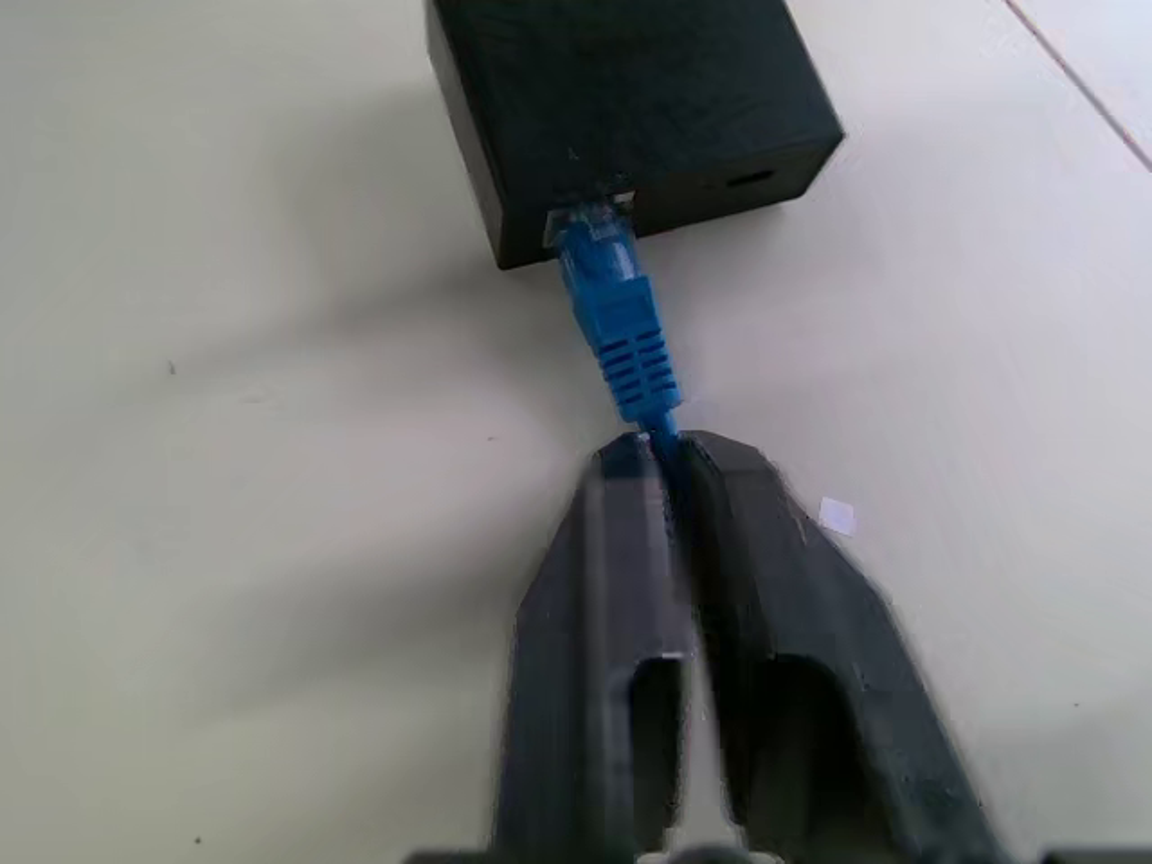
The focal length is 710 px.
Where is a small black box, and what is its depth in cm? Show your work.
Location: (621, 101)
Opposite edges: (456, 138), (806, 53)
Apparent size = √((806 − 456)² + (138 − 53)²) = 360 px
Real size ≈ 5.3 cm
Distance = focal length × real size ÷ apparent size = 710 × 5.3 ÷ 360 = 10.5 cm
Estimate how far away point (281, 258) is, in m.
0.112
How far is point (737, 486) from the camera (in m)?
0.076
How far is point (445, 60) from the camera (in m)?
0.099
